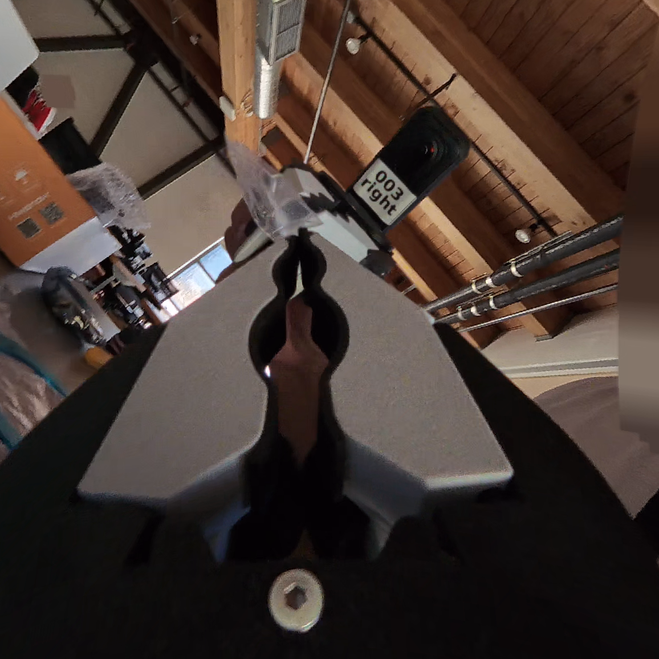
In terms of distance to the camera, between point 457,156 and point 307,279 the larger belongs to point 457,156.
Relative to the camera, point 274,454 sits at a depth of 0.075 metres.
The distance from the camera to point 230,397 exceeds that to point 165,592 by 0.027 metres.
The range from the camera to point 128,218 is 0.692 metres.
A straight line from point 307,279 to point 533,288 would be 3.678 metres long.
